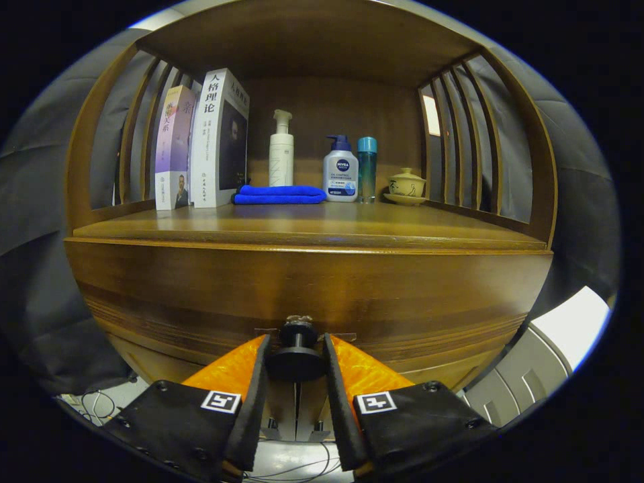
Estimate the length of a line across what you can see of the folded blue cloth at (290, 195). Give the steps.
Real size ≈ 13.3 cm
Opposite edges: (235, 195), (325, 195)
Apparent size = 325 − 235 = 90 px
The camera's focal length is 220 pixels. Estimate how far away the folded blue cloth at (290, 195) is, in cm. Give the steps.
Depth = focal length × real size ÷ apparent size = 220 × 13.3 ÷ 90 = 32.5 cm
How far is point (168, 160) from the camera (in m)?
0.243
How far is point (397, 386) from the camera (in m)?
0.073
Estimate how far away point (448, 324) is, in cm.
14.8
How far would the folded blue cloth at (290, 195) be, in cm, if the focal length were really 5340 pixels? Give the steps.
Depth = focal length × real size ÷ apparent size = 5340 × 13.3 ÷ 90 = 789.1 cm
